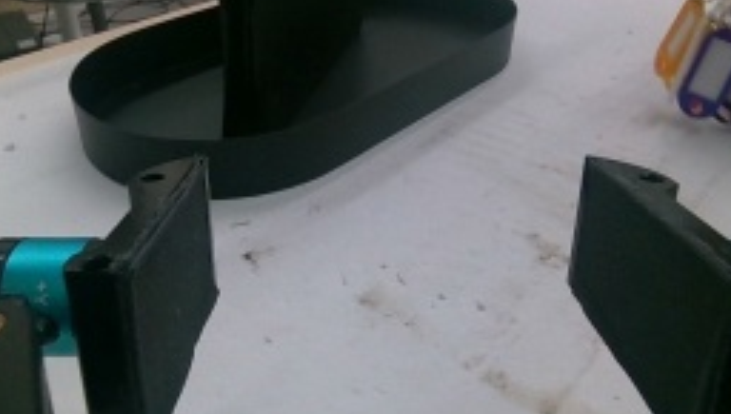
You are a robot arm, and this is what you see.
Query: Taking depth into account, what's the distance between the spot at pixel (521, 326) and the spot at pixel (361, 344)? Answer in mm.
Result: It comes to 55mm.
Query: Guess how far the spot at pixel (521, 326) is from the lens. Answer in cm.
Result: About 21.4cm.
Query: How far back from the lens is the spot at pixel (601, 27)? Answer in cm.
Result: Its depth is about 46.2cm.
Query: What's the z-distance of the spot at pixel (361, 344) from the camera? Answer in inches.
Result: Around 8.1in.
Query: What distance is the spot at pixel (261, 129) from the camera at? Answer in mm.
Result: That's 283mm.
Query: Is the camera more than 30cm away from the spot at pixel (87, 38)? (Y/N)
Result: Y.
